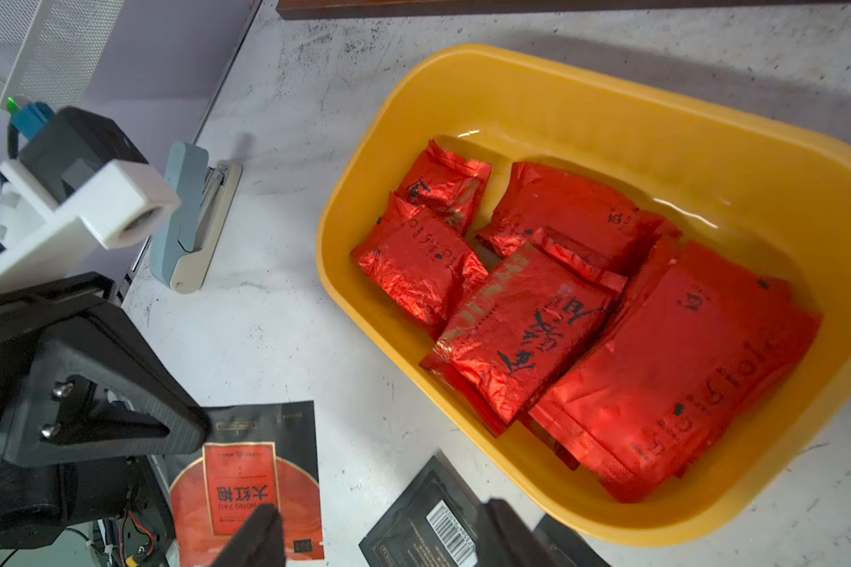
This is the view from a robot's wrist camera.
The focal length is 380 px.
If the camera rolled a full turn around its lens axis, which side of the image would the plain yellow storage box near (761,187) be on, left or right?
Right

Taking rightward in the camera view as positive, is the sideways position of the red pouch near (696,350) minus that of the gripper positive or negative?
Positive

